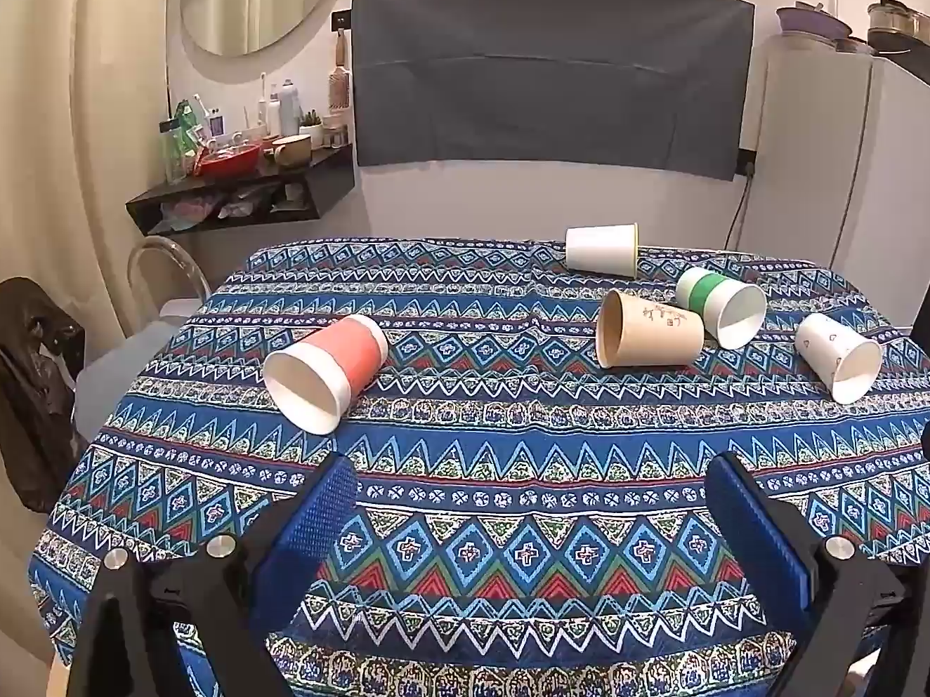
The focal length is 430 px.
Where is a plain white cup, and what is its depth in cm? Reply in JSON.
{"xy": [603, 248], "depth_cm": 53.0}
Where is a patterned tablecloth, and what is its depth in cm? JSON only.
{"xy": [531, 482], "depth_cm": 28.2}
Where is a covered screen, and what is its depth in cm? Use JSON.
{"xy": [551, 67], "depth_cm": 102.4}
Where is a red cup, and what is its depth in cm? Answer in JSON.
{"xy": [327, 370], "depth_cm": 28.1}
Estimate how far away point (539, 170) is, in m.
1.196
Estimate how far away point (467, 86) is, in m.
1.041
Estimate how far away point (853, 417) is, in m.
0.342
